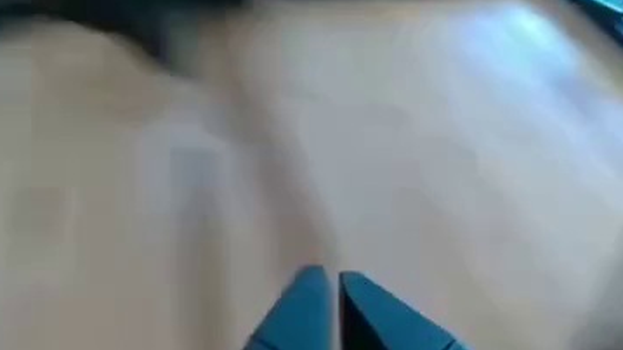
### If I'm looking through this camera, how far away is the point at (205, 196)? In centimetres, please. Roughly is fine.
Looks like 37 centimeters.

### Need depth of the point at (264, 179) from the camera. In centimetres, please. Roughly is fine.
Depth: 38 centimeters.

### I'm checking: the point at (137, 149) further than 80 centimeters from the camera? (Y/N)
N

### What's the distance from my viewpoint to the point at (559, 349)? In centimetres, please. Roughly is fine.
Somewhere near 30 centimeters.

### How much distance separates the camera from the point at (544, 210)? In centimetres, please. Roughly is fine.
About 37 centimeters.

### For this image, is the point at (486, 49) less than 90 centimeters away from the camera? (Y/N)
Y

